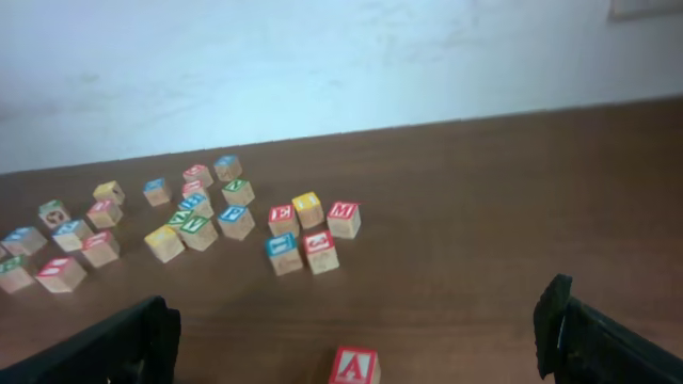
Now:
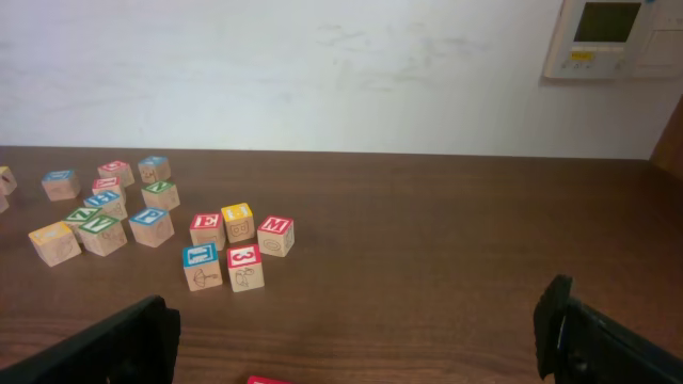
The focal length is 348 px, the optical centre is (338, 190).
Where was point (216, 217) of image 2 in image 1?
[288, 208]
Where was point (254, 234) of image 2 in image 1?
[324, 219]
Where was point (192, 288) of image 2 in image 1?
[278, 273]
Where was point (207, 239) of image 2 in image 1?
[284, 229]
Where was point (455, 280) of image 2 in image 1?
[521, 247]
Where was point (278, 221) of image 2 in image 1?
[343, 206]
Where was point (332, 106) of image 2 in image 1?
[381, 83]
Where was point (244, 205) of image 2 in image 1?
[312, 194]
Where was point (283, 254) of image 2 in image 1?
[352, 236]
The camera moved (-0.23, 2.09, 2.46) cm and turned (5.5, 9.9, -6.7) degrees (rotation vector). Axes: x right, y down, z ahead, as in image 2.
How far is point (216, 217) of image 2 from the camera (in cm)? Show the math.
In image 1: (288, 208)
Lens distortion: small
Without the rotation = (288, 208) rotated by (-5.5, -9.9, 6.7) degrees = (220, 233)
Shift in y = 233 - 217 = 16 px
Pixels from centre = 233 - 190 = 43 px
Depth = (focal length * move down - pixels from centre * move ahead) / shift = (348 * 2.09 - 43 * 2.46) / 16 = (727.32 - 105.78) / 16 = 621.54 / 16 = 38.8 cm
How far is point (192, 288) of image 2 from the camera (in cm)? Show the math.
In image 1: (278, 273)
Lens distortion: small
Without the rotation = (278, 273) rotated by (-5.5, -9.9, 6.7) degrees = (199, 302)
Shift in y = 302 - 288 = 14 px
Pixels from centre = 302 - 190 = 112 px
Depth = (focal length * move down - pixels from centre * move ahead) / shift = (348 * 2.09 - 112 * 2.46) / 14 = (727.32 - 275.52) / 14 = 451.8 / 14 = 32.3 cm
